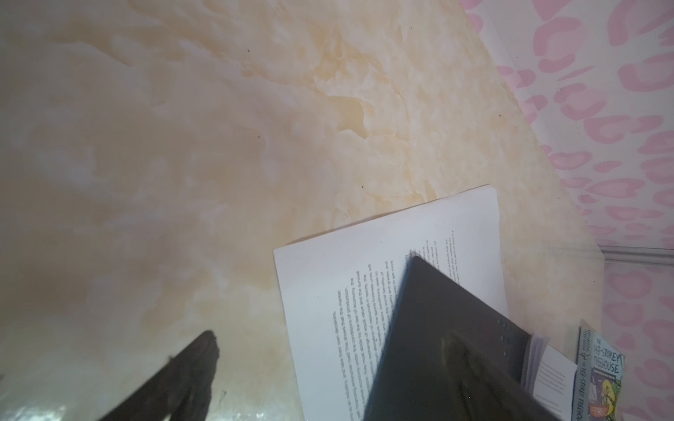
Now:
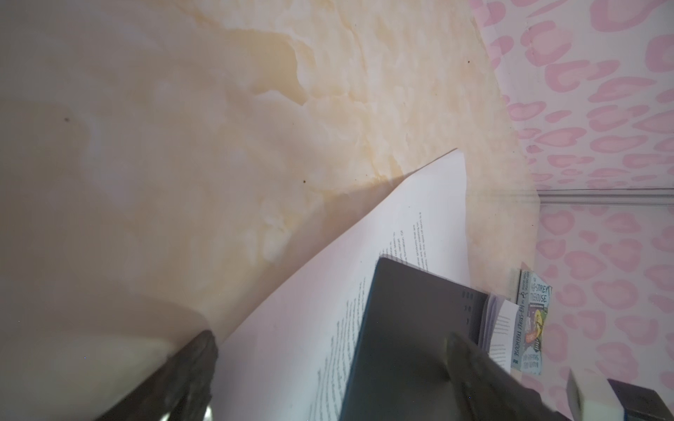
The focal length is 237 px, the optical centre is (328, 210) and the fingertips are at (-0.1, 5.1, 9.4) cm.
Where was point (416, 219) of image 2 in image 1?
[449, 235]
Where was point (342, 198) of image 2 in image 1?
[387, 204]
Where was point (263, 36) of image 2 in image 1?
[346, 99]
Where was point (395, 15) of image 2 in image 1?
[432, 84]
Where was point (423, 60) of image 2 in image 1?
[456, 114]
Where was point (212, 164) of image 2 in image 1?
[313, 167]
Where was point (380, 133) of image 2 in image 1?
[417, 163]
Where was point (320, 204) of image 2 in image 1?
[372, 204]
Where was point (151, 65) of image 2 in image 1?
[292, 114]
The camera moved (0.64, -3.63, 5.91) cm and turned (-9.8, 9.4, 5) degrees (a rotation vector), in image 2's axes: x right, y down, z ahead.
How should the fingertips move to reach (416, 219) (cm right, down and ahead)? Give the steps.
Same point in image 1: (449, 235)
Lens distortion: small
Corrected for the turn = (449, 235) rotated by (9.8, -9.4, -5) degrees = (403, 186)
Parallax in y = 186 − 219 = -33 px
Pixels from centre = 186 − 210 = -24 px
Depth = (focal length × move down − pixels from centre × move ahead) / parallax = (237 × (-3.63) − (-24) × 5.91) / (-33) = (-860.31 − (-141.84)) / (-33) = -718.47 / (-33) = 21.8 cm
Right of the camera = (x − centre x) × depth / focal length = (416 − 328) × 21.8 / 237 = 8.1 cm
Down from the camera = (y − centre y) × depth / focal length = (219 − 210) × 21.8 / 237 = 0.8 cm
Offset = (right, down, depth) − fingertips = (8.1, 0.8, 21.8) − (-0.1, 5.1, 9.4) = (8.2, -4.3, 12.4) cm
Is that point where the fingertips would close? no
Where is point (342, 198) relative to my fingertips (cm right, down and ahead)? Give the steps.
Same point in image 1: (387, 204)
Lens distortion: small
Corrected for the turn = (387, 204) rotated by (9.8, -9.4, -5) degrees = (345, 160)
Parallax in y = 160 − 198 = -38 px
Pixels from centre = 160 − 210 = -50 px
Depth = (focal length × move down − pixels from centre × move ahead) / parallax = (237 × (-3.63) − (-50) × 5.91) / (-38) = (-860.31 − (-295.5)) / (-38) = -564.81 / (-38) = 14.9 cm
Right of the camera = (x − centre x) × depth / focal length = (342 − 328) × 14.9 / 237 = 0.9 cm
Down from the camera = (y − centre y) × depth / focal length = (198 − 210) × 14.9 / 237 = -0.8 cm
Offset = (right, down, depth) − fingertips = (0.9, -0.8, 14.9) − (-0.1, 5.1, 9.4) = (1.0, -5.9, 5.5) cm
Is that point where the fingertips would close? no
